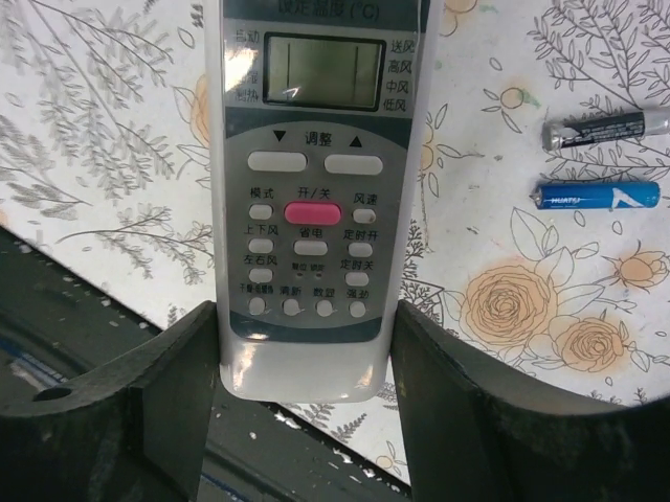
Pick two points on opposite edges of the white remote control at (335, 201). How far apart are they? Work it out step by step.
True size ≈ 5.0 cm
Edges: (213, 201), (411, 201)
Size in pixels = 411 - 213 = 198 px
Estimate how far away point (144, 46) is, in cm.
19.2
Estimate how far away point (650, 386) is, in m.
0.20
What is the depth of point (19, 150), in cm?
21.5
